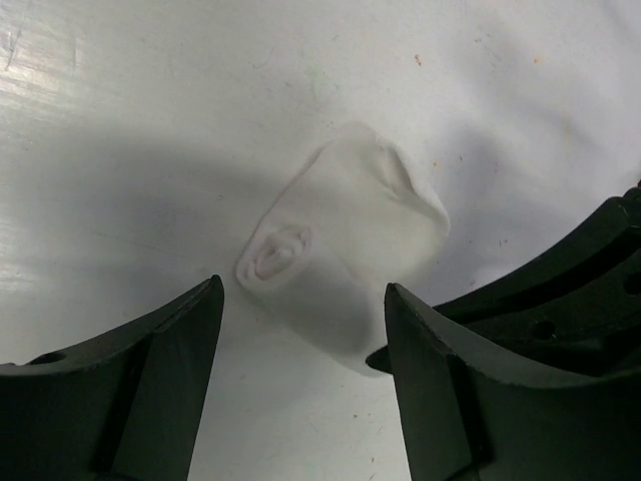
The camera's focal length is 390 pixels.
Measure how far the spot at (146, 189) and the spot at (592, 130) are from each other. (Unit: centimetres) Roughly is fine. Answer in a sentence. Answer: In the real scene, the spot at (146, 189) and the spot at (592, 130) are separated by 34 centimetres, point to point.
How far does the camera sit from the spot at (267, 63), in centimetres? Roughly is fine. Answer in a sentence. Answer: From the lens, the spot at (267, 63) is about 16 centimetres away.
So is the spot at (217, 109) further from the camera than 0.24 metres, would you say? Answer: nope
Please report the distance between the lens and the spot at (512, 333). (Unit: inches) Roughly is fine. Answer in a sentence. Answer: The distance from the camera to the spot at (512, 333) is 6 inches.
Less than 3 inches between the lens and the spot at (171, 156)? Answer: nope
